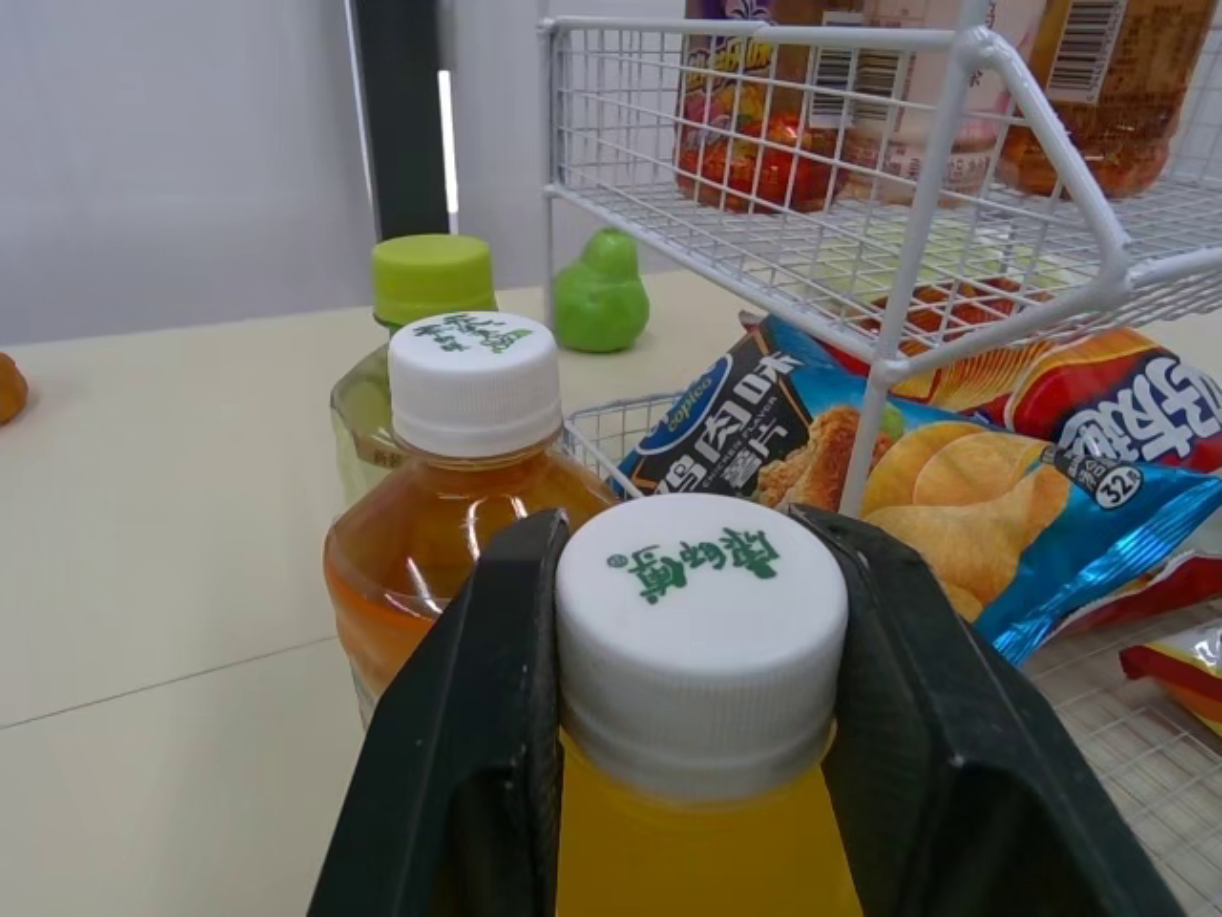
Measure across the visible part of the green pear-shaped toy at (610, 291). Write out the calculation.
Physical size ≈ 6.3 cm
Opposite edges: (554, 291), (644, 291)
Size in the image = 644 − 554 = 90 px
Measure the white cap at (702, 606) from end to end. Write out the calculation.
Physical size ≈ 3.4 cm
Opposite edges: (702, 495), (702, 799)
Size in the image = 799 − 495 = 304 px
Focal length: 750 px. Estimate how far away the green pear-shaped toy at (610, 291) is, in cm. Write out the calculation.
Depth = focal length × physical size / size in the image = 750 × 6.3 / 90 = 52.5 cm
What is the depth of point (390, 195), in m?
0.717
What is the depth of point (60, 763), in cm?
23.3
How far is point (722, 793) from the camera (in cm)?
7.3
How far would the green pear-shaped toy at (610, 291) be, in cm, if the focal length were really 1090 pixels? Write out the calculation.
Depth = focal length × physical size / size in the image = 1090 × 6.3 / 90 = 76.3 cm
